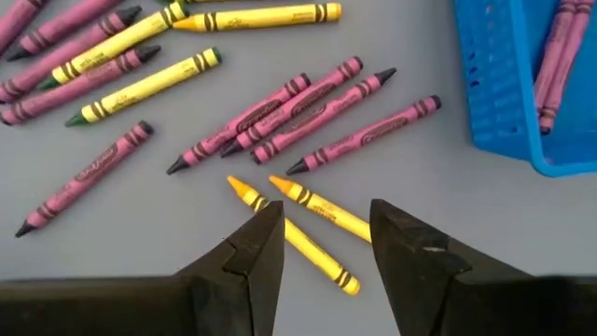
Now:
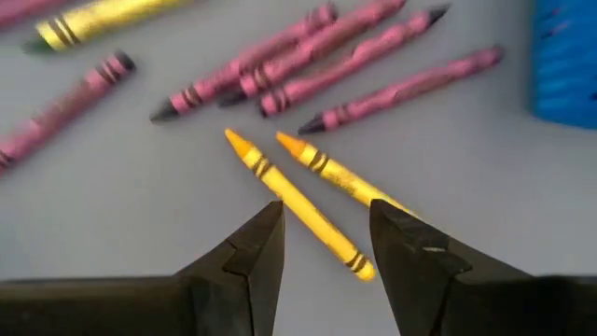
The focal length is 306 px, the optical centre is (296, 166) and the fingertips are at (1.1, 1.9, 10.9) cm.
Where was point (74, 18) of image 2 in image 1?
[107, 98]
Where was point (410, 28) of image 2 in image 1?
[367, 87]
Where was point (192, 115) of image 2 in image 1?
[200, 166]
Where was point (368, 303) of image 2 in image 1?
[357, 314]
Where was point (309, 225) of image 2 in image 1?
[300, 248]
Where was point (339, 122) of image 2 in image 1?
[318, 163]
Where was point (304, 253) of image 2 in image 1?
[296, 273]
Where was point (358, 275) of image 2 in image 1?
[345, 290]
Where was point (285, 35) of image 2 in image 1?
[271, 100]
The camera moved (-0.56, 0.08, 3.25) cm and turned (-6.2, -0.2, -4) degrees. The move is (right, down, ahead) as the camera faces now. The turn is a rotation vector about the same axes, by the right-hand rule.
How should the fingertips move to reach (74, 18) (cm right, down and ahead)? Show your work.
Same point in image 1: (107, 98)
Lens distortion: small
Without the rotation = (107, 98) rotated by (6.2, 0.2, 4) degrees = (109, 49)
Disparity in x = 109 - 74 = 35 px
Pixels from centre = 109 - 296 = -187 px
Depth = (focal length × move right - pixels from centre × move ahead) / disparity = (306 × (-0.56) - (-187) × 3.25) / 35 = (-171.36 - (-607.75)) / 35 = 436.39 / 35 = 12.5 cm
Right of the camera = (x - centre x) × depth / focal length = (74 - 296) × 12.5 / 306 = -9.1 cm
Down from the camera = (y - centre y) × depth / focal length = (18 - 166) × 12.5 / 306 = -6.0 cm
Offset = (right, down, depth) - fingertips = (-9.1, -6.0, 12.5) - (1.1, 1.9, 10.9) = (-10.2, -7.9, 1.6) cm
Between the fingers? no
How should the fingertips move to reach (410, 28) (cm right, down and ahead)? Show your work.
Same point in image 1: (367, 87)
Lens distortion: small
Without the rotation = (367, 87) rotated by (6.2, 0.2, 4) degrees = (377, 56)
Disparity in x = 377 - 410 = -33 px
Pixels from centre = 377 - 296 = 81 px
Depth = (focal length × move right - pixels from centre × move ahead) / disparity = (306 × (-0.56) - 81 × 3.25) / (-33) = (-171.36 - 263.25) / (-33) = -434.61 / (-33) = 13.2 cm
Right of the camera = (x - centre x) × depth / focal length = (410 - 296) × 13.2 / 306 = 4.9 cm
Down from the camera = (y - centre y) × depth / focal length = (28 - 166) × 13.2 / 306 = -6.0 cm
Offset = (right, down, depth) - fingertips = (4.9, -6.0, 13.2) - (1.1, 1.9, 10.9) = (3.8, -7.9, 2.3) cm
Between the fingers? no
